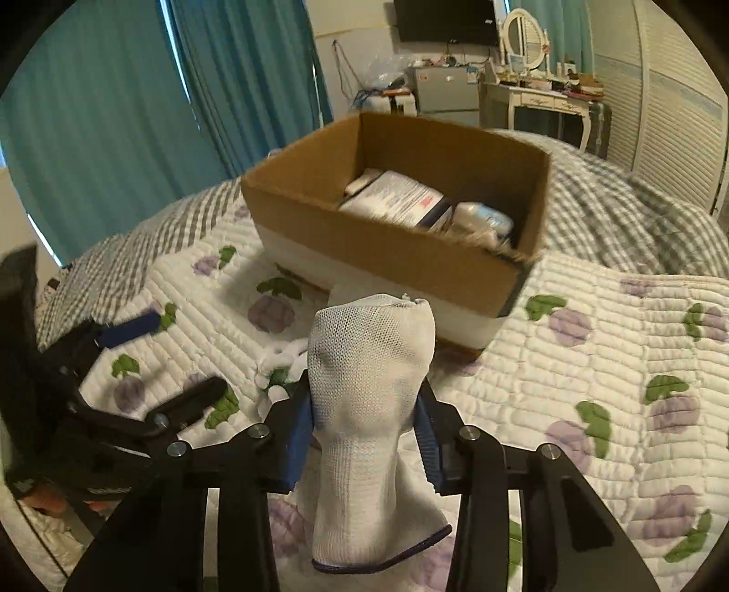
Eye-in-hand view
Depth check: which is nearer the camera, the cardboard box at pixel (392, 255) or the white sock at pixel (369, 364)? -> the white sock
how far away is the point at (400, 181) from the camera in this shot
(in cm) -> approximately 25.3 cm
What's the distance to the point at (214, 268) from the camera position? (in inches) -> approximately 12.0 in
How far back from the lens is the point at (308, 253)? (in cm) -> approximately 20.6 cm
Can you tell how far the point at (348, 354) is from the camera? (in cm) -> approximately 9.5 cm
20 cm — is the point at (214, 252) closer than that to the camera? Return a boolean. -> false
